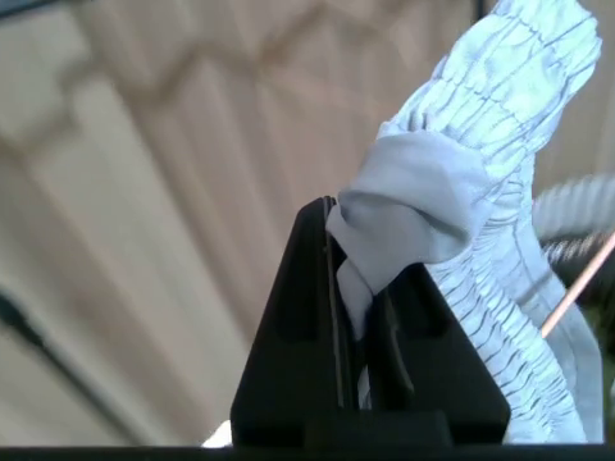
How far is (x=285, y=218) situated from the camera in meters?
0.866

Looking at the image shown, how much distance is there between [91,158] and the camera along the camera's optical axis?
65.7cm

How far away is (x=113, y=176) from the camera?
0.627 metres

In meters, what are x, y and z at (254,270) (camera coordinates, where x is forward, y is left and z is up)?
(0.888, 0.112, -0.084)

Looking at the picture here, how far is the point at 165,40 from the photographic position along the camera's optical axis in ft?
2.067

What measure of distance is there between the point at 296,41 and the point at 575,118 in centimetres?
78.3

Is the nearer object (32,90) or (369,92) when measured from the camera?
(32,90)

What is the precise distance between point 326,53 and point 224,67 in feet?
0.615

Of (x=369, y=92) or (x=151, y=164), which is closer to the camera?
(x=151, y=164)

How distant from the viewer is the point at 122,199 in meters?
0.709

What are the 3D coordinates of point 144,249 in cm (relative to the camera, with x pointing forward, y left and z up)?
(77.2, 30.0, -3.3)

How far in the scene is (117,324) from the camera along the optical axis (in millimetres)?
856

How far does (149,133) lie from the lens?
0.664 meters

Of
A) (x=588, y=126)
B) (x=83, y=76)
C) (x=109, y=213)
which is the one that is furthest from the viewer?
(x=588, y=126)

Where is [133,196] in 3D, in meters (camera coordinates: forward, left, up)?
(0.653, 0.270, 0.053)

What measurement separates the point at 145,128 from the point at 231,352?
1.796 feet

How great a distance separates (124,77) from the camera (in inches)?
24.51

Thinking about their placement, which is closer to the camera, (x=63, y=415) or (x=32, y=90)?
(x=32, y=90)

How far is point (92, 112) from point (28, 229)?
24.9 cm

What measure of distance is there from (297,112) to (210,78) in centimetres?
17.6

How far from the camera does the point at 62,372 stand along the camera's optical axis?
0.598 metres

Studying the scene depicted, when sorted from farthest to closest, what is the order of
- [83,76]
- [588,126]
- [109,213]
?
[588,126]
[109,213]
[83,76]

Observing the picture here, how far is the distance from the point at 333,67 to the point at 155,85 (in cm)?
30.8
